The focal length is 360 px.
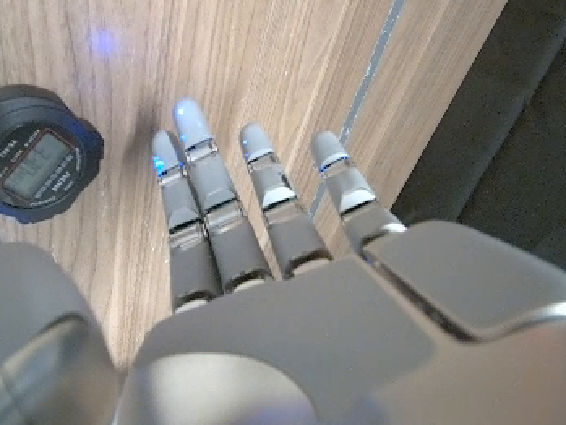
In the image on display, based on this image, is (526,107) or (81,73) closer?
(81,73)

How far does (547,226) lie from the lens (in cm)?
54.7

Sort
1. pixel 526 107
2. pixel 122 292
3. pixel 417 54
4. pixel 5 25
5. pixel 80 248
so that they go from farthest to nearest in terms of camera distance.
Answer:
pixel 526 107 → pixel 417 54 → pixel 122 292 → pixel 80 248 → pixel 5 25

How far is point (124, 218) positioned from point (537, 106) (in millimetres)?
516

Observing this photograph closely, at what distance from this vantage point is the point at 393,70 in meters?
0.398

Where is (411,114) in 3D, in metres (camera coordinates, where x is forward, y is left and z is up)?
(0.502, -0.154, 0.115)

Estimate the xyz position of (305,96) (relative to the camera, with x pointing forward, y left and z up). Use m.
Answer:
(0.311, -0.016, 0.089)

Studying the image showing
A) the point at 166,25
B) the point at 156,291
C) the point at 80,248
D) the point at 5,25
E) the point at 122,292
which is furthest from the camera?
the point at 156,291

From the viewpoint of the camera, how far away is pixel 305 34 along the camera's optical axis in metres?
0.270

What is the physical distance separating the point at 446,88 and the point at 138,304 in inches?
18.55

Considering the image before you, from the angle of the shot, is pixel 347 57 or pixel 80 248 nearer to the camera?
pixel 80 248

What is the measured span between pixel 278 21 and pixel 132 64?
109 mm

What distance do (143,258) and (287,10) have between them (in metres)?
0.194

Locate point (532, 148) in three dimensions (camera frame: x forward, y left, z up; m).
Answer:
(0.534, -0.301, 0.075)

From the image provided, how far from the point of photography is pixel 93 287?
24.2cm

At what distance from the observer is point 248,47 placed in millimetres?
236

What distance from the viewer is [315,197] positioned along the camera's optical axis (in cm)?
43.1

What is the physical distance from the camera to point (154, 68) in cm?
19.0

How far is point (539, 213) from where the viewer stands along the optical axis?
550 millimetres

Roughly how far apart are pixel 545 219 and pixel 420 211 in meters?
0.151

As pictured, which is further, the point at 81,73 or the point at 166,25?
the point at 166,25

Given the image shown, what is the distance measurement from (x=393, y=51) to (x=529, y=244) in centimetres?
33.6

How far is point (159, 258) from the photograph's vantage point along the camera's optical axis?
281mm
